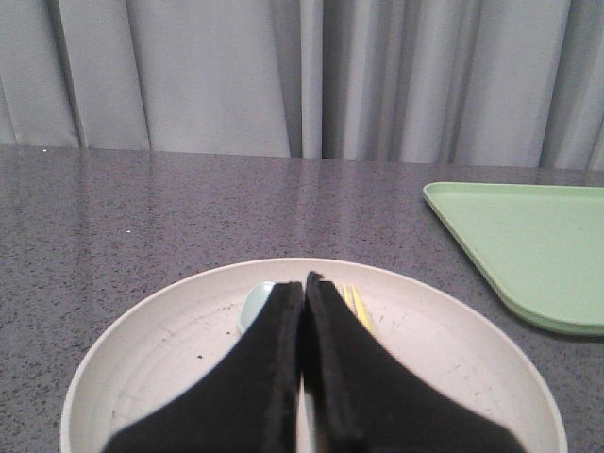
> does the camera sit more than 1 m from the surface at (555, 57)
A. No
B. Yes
A
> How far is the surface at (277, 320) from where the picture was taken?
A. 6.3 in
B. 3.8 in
B
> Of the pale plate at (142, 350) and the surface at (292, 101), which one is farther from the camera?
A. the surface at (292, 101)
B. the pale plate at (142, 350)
A
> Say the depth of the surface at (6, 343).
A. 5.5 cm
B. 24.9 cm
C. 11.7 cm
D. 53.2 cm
B
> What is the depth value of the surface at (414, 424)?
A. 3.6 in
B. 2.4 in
B
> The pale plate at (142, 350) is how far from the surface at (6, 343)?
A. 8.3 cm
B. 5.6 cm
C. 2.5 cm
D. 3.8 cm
A
